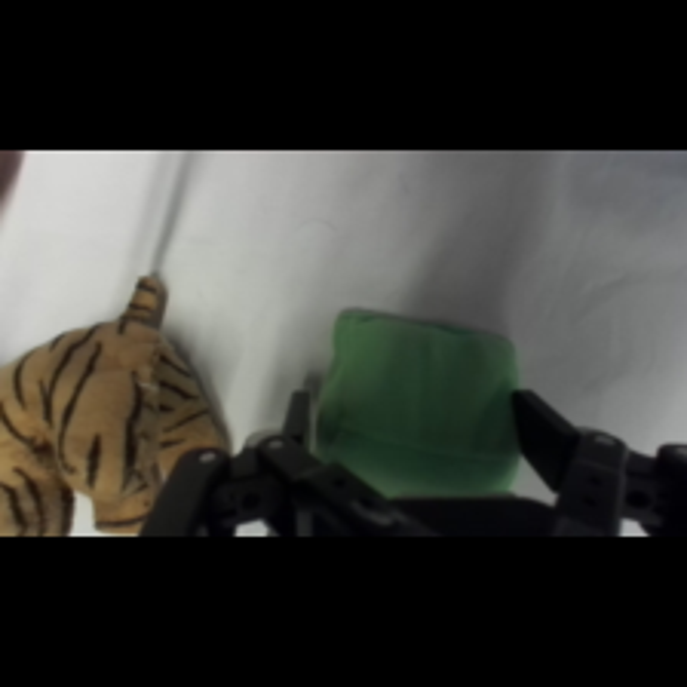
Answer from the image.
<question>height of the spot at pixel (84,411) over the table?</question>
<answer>Its height is 6.7 cm.</answer>
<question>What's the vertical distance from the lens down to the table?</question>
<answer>It's 17.9 cm up.</answer>
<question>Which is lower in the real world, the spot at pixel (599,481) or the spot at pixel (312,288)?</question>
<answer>The spot at pixel (312,288) is lower.</answer>
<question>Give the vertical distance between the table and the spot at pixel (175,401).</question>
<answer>Its height is 2.4 cm.</answer>
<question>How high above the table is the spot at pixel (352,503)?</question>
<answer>It's 10.5 cm up.</answer>
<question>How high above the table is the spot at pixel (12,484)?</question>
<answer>Its height is 6.2 cm.</answer>
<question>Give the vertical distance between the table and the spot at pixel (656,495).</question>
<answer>Its height is 7.9 cm.</answer>
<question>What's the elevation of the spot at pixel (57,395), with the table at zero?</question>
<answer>It's 5.9 cm up.</answer>
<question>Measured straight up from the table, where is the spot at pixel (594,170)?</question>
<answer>It's 0.0 cm up.</answer>
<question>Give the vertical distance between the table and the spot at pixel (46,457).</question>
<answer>Its height is 5.7 cm.</answer>
